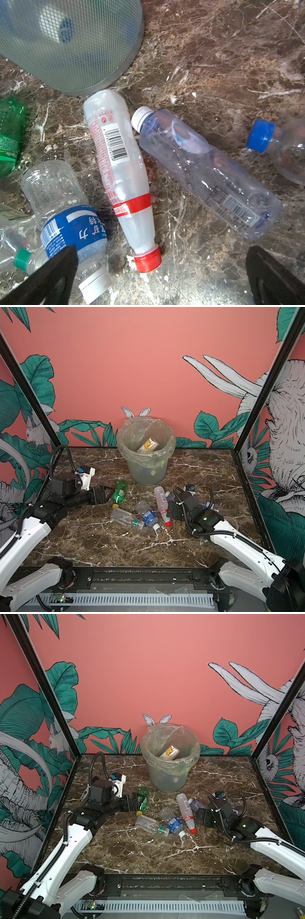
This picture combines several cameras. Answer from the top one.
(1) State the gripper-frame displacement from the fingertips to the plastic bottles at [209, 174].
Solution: 4.9 cm to the right / 0.0 cm up / 7.9 cm forward.
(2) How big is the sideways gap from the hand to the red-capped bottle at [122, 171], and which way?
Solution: 4.0 cm to the left.
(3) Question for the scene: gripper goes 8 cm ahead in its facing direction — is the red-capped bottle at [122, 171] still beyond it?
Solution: Yes.
